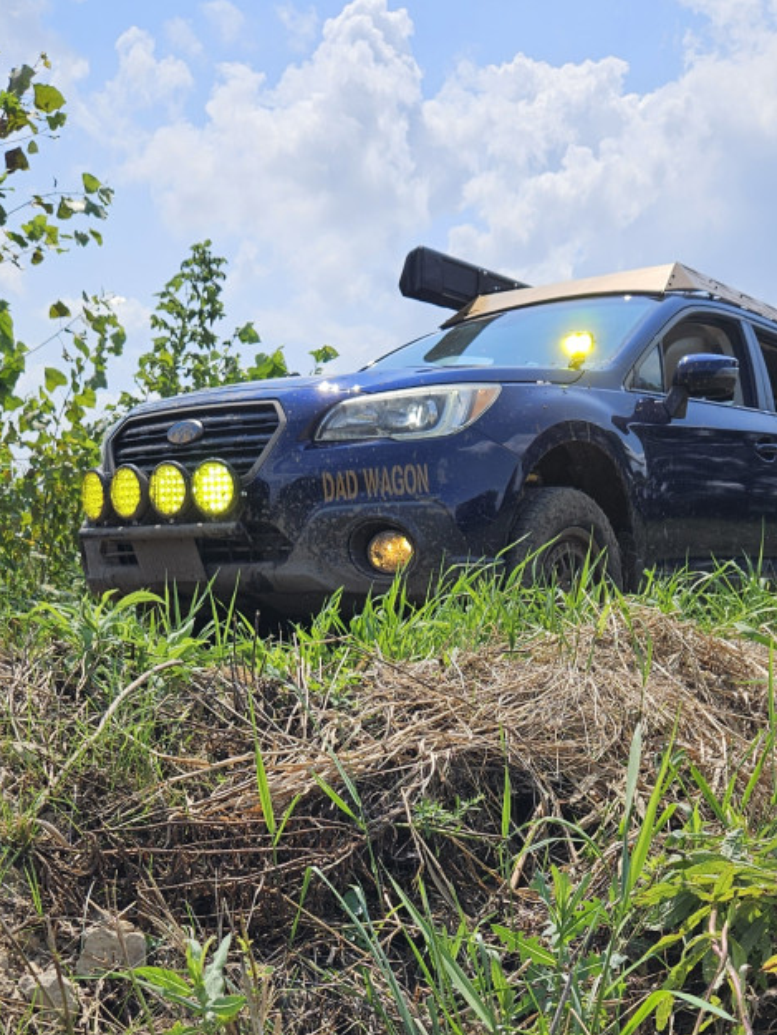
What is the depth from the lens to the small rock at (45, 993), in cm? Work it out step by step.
Edge pixels: (28, 973), (75, 1013)
Physical size across the line of sight ≈ 10.0 cm
Apparent size = √((75 - 28)² + (1013 - 973)²) = 62 px
Focal length ≈ 1130 px
Distance = focal length × physical size / apparent size = 1130 × 10.0 / 62 = 182.3 cm
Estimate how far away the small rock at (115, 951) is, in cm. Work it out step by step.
Edge pixels: (80, 949), (147, 949)
Physical size across the line of sight ≈ 11.1 cm
Apparent size = 147 - 80 = 67 px
Distance = focal length × physical size / apparent size = 1130 × 11.1 / 67 = 187.2 cm
